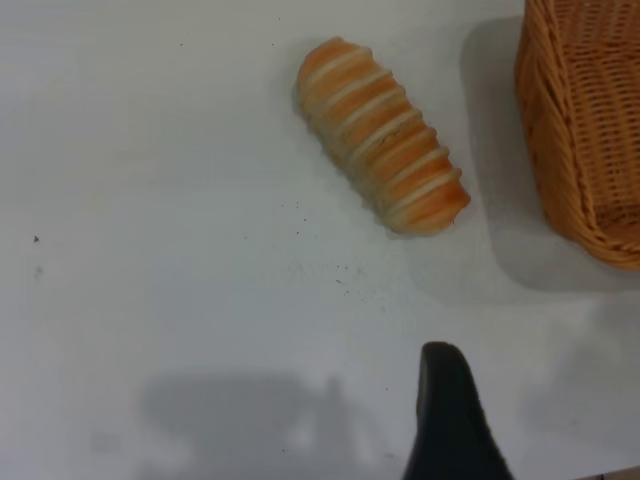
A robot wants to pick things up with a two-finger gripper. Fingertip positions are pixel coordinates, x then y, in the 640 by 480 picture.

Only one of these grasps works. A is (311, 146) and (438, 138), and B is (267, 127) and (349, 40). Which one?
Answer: A

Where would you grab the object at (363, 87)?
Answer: [[328, 172], [425, 113]]

